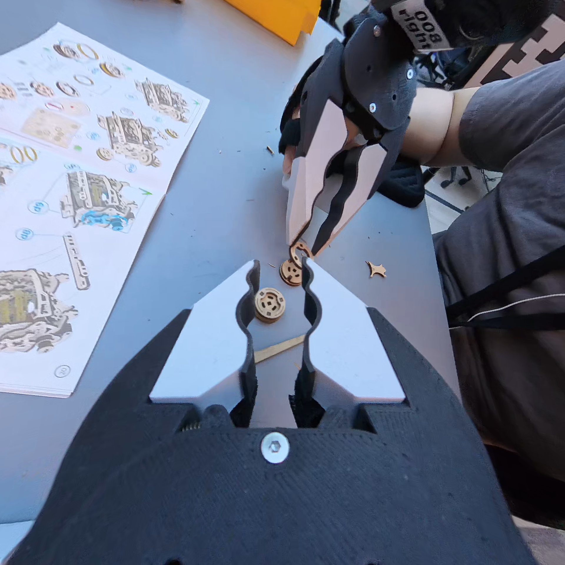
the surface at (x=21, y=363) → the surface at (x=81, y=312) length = 3.4 cm
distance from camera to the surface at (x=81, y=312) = 14.2 cm
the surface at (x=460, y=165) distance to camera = 38.4 cm
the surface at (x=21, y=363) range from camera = 12.3 cm
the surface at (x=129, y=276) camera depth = 16.2 cm
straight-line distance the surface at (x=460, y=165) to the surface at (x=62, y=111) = 50.5 cm
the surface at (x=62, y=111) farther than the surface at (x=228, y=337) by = 10.3 cm
